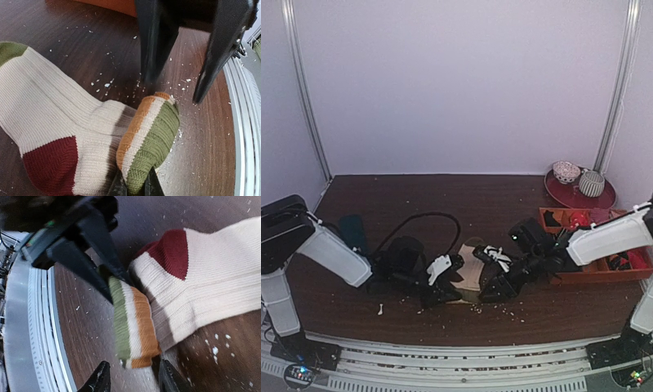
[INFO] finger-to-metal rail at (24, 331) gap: 34.6cm
